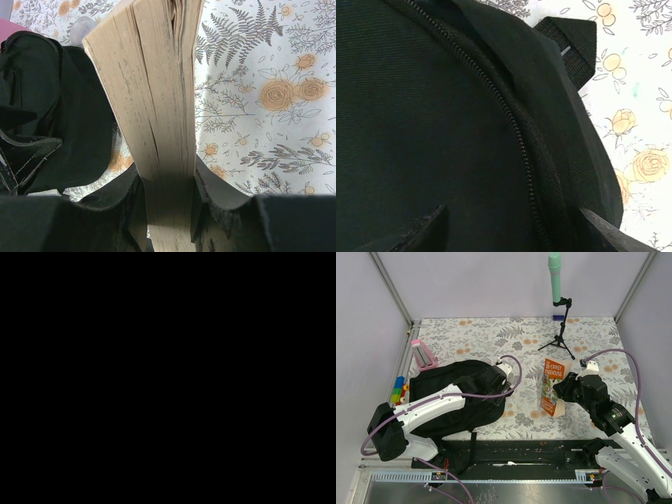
So how far away from us is the bag at (x=343, y=126) in this picture? A rough figure will do. Reply in plain English. Approximately 166 millimetres.
gripper to the bag at (x=343, y=126): go left or go right? Reply in plain English. It's left for the bag at (x=343, y=126).
